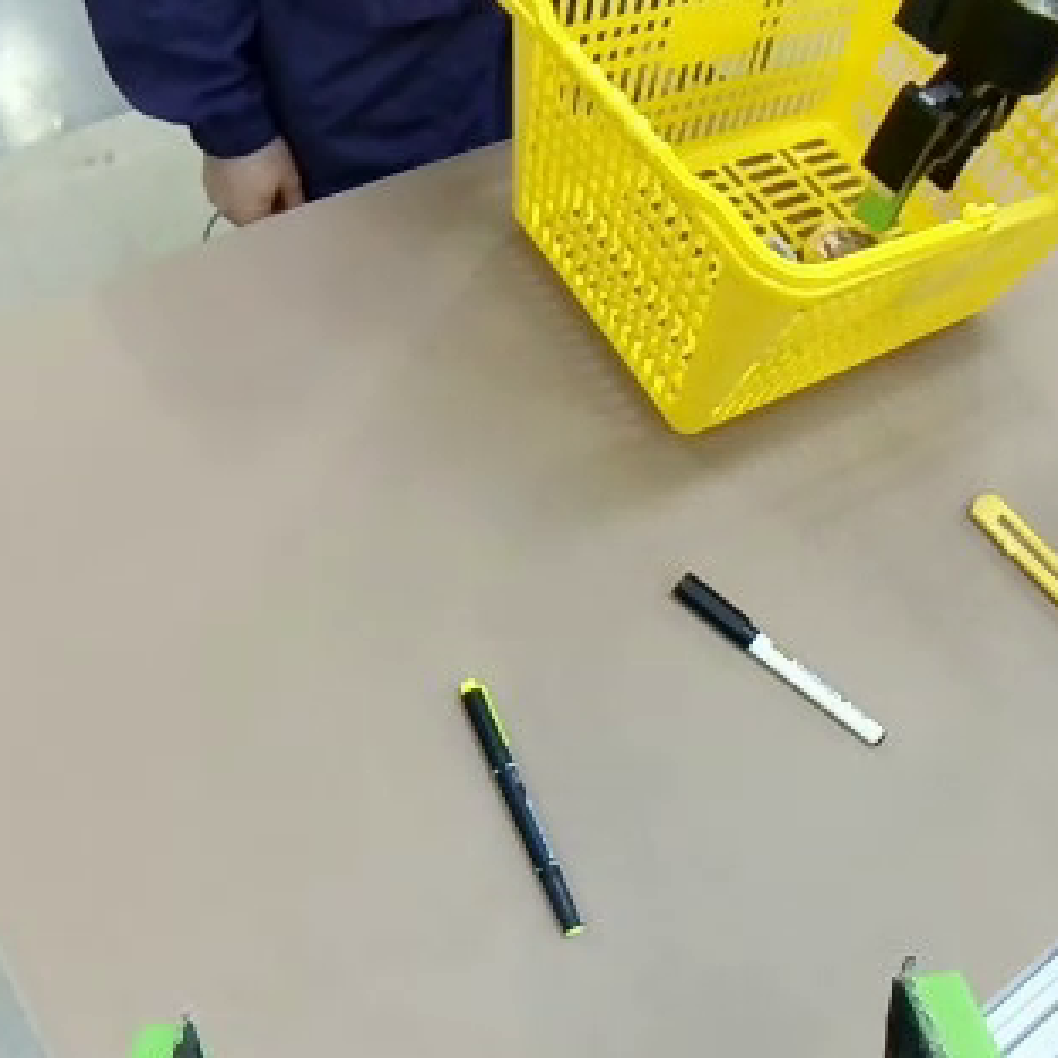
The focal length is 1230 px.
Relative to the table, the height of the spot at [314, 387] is 0 in.
